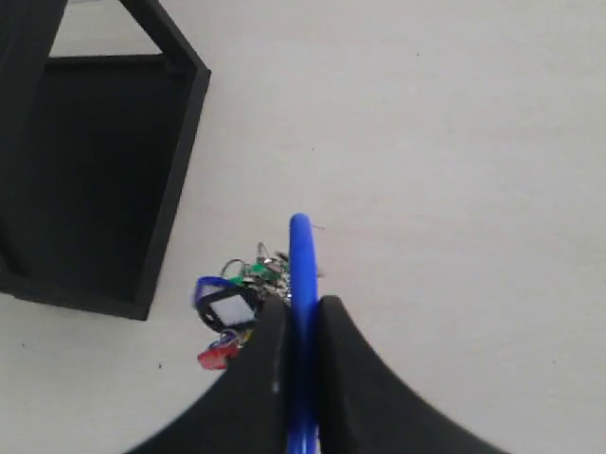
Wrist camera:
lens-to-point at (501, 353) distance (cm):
28.9
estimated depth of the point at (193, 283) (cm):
35.4
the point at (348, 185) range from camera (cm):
35.1
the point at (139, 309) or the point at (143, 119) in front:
point at (139, 309)
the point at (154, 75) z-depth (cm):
41.4
